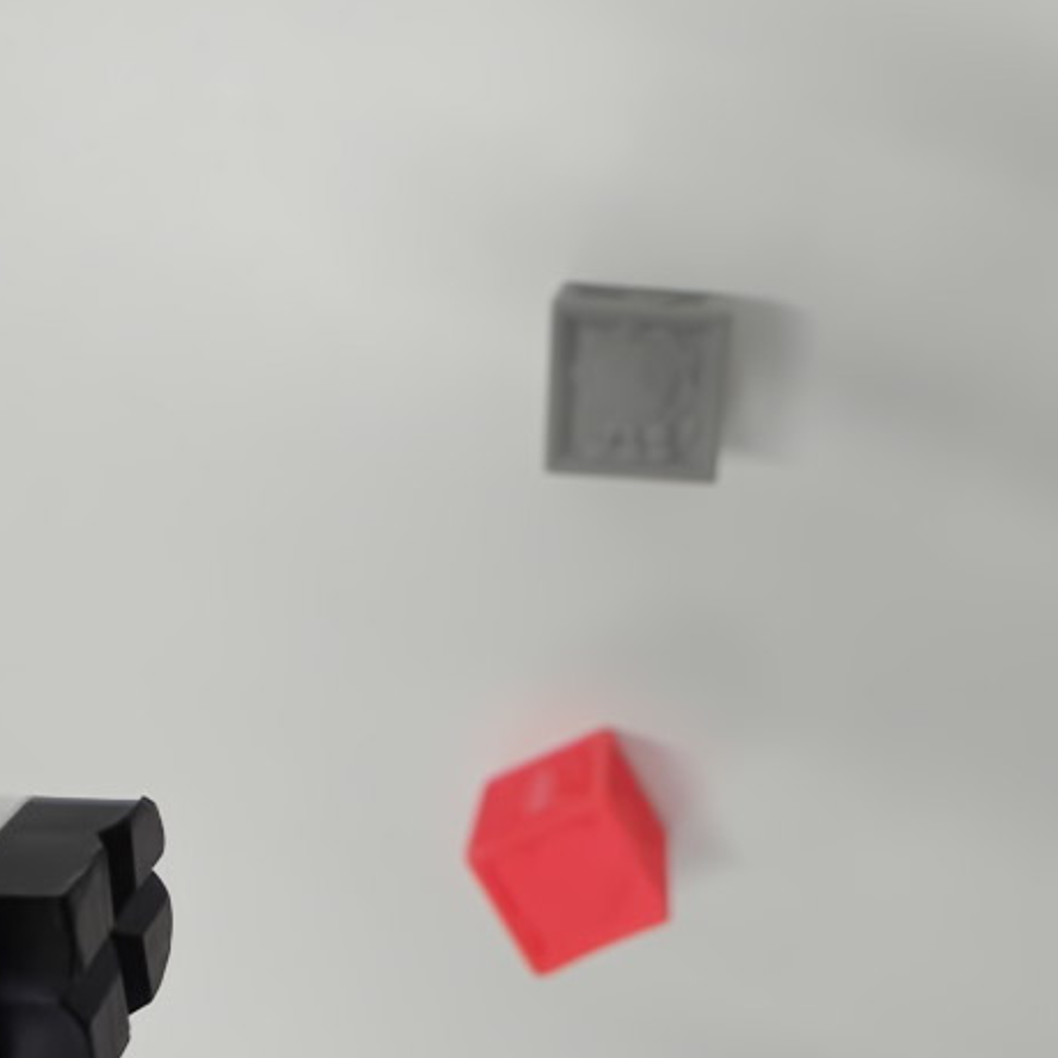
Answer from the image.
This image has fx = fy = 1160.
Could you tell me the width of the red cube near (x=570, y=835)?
0.071 m

